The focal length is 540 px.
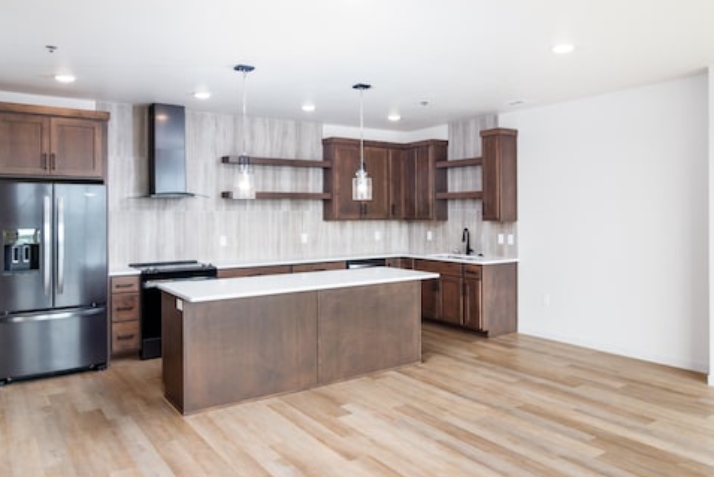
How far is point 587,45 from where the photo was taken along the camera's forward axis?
384 cm

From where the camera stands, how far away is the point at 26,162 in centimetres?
494

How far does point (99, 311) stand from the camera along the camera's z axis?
16.7ft

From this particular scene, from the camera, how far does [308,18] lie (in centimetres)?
334

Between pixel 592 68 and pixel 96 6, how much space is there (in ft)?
12.2

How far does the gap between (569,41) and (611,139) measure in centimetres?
210

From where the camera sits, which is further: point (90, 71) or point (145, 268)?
point (145, 268)

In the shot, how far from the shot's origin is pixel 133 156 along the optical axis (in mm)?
5956

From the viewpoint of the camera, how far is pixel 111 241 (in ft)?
19.2

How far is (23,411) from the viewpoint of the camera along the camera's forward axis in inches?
161

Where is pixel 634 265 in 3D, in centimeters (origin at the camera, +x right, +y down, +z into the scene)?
(277, 27, 530)

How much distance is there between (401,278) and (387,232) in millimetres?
3014

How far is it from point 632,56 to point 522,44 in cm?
99

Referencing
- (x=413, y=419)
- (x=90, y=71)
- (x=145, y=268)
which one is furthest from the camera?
(x=145, y=268)

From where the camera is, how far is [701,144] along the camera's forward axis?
4737 millimetres

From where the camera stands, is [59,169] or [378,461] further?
[59,169]

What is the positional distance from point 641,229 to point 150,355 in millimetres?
5048

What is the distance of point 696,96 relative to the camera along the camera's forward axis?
15.5ft

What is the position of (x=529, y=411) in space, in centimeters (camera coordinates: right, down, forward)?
(126, 126, 390)

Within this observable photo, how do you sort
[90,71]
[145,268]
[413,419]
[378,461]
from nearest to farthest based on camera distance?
[378,461] < [413,419] < [90,71] < [145,268]

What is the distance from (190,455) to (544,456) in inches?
83.2

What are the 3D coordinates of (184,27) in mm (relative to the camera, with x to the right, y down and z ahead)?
(-1112, -1362, 3517)

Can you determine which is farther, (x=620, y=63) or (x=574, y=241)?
(x=574, y=241)
